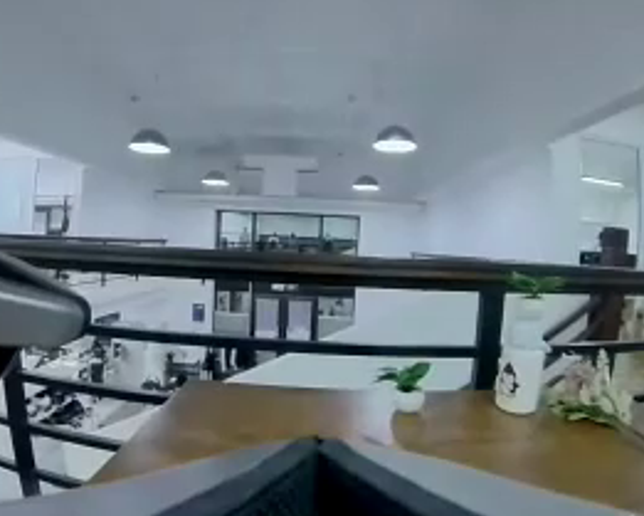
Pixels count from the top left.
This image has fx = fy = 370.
Between the black railing @ x=344, y=277 and the small potted plant @ x=408, y=381, the more distant from the lens is the black railing.
In the real scene, the white bottle @ x=524, y=366 and the small potted plant @ x=408, y=381 are separated by 23 centimetres, point to point.
The distance of the spot at x=159, y=455 from the black railing @ x=344, y=277 is about 57 centimetres.
The range from the camera to the white bottle @ x=524, y=366 is 65 centimetres.
The distance from the spot at x=489, y=53 to the spot at x=640, y=166 is 206 centimetres.
